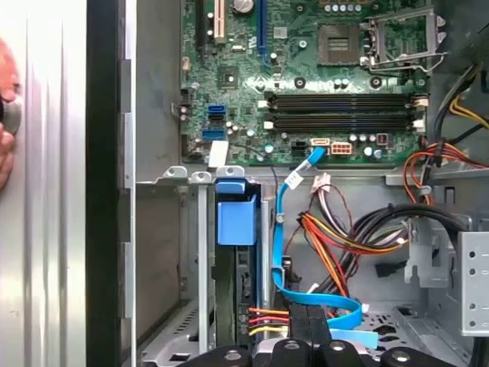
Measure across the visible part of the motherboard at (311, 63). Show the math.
Actual size ≈ 24.3 cm
Edges: (182, 63), (431, 63)
Size in pixels = 431 - 182 = 249 px
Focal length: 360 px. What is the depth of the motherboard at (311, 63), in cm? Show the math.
Distance from the camera = focal length · actual size / size in pixels = 360 · 24.3 / 249 = 35.1 cm
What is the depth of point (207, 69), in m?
0.362
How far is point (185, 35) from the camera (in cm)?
36.4
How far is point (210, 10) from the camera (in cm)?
35.8
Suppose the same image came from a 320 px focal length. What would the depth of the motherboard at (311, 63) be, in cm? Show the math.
Distance from the camera = focal length · actual size / size in pixels = 320 · 24.3 / 249 = 31.2 cm
